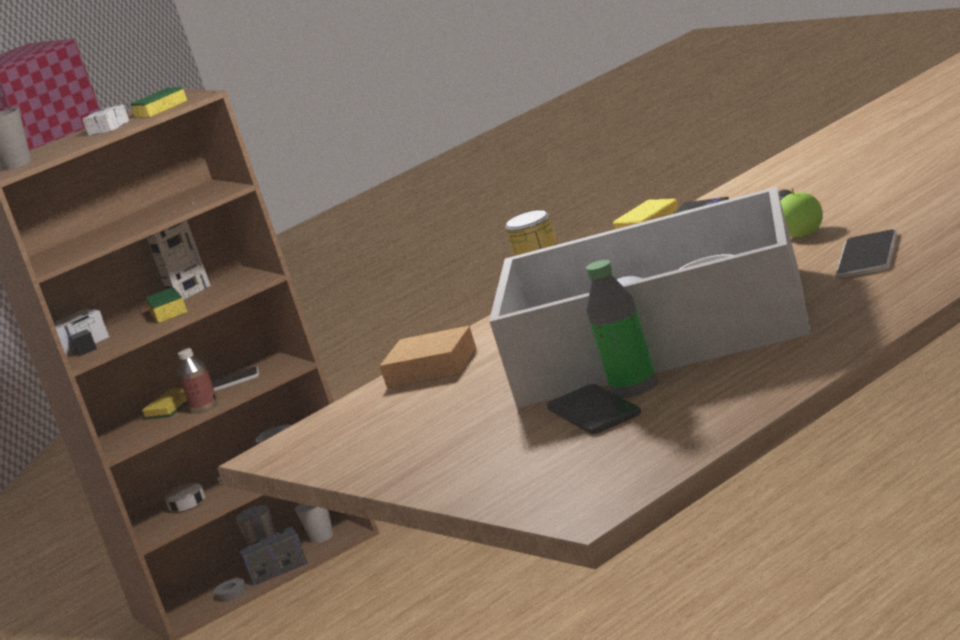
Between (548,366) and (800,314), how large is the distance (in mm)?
319

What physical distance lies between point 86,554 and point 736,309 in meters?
3.017

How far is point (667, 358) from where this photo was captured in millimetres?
2580

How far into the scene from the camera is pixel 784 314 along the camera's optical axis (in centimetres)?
254.7

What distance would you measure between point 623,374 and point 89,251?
2.106 meters

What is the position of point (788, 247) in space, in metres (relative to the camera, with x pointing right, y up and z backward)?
(0.381, 0.090, -2.555)

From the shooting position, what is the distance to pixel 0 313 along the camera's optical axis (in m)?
6.068

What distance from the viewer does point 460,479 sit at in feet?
8.028

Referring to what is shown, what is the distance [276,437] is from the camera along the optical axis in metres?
2.792

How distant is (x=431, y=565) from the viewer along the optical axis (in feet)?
14.751

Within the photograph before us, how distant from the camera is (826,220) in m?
2.964

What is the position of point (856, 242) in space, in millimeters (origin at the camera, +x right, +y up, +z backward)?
(510, 105, -2804)

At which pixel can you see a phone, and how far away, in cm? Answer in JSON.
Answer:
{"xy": [593, 408], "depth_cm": 251.2}

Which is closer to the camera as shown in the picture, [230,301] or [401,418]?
[401,418]

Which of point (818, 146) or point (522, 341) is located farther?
point (818, 146)

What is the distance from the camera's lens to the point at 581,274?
9.236 ft

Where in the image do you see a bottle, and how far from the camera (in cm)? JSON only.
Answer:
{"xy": [618, 333], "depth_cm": 250.8}

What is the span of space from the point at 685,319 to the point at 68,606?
2.736 metres

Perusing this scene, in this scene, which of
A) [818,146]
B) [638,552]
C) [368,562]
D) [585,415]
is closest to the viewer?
[585,415]
